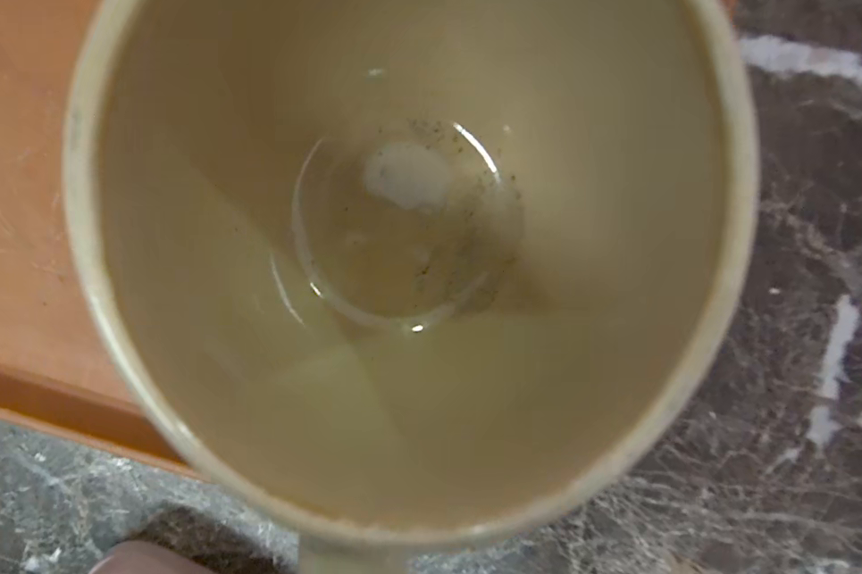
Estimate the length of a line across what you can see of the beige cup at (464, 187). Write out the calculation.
Actual size ≈ 8.2 cm
Edge pixels: (123, 373), (734, 40)
Size in the image = √((734 - 123)² + (373 - 40)²) = 696 px
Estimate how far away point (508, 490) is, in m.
0.083
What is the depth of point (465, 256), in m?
0.158
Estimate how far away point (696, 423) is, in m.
0.170
